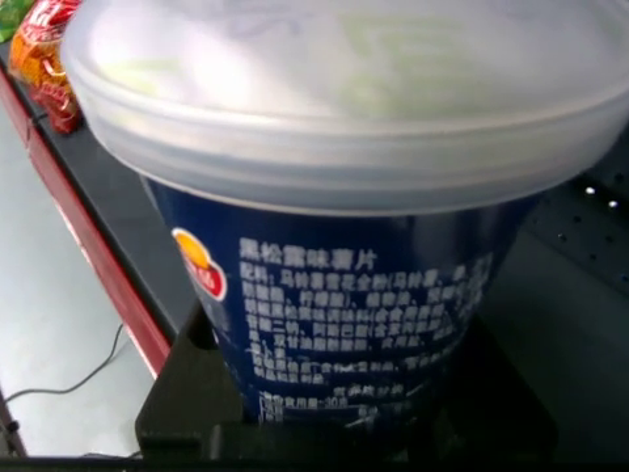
### How far is the spot at pixel (101, 303) from me, looking through this camera, in meters?
1.336 m

### What's the as-the-crow-flies distance from the spot at pixel (510, 324) to the spot at pixel (609, 331), in meters?
0.076 m

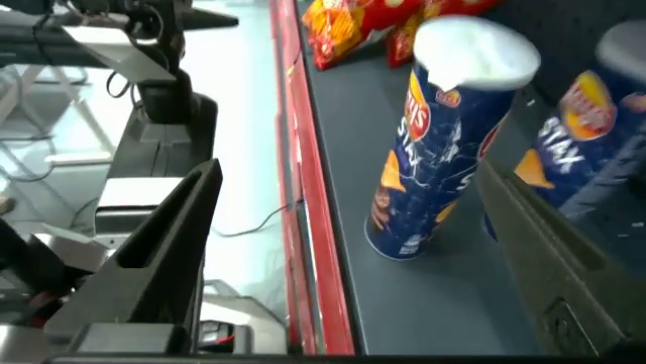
### How far is the spot at pixel (205, 201) from me, looking through this camera, in meters?
0.110 m

### What's the as-the-crow-flies distance from the spot at pixel (339, 258) to the spot at pixel (200, 67), in meters?
2.149 m

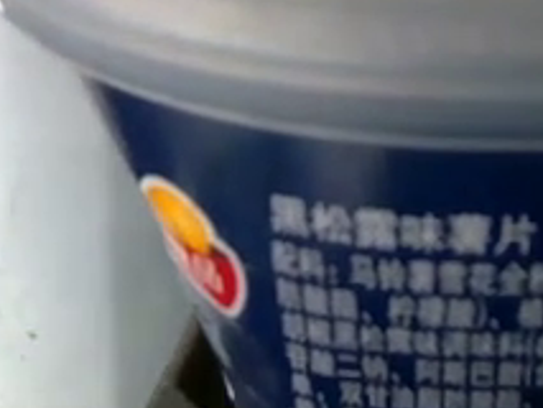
### How far is the spot at pixel (128, 223) from me, looking through this camera, in meters?
0.311 m

### What's the as-the-crow-flies distance from the spot at pixel (57, 108) to the spot at pixel (42, 195), in meters?
0.049 m

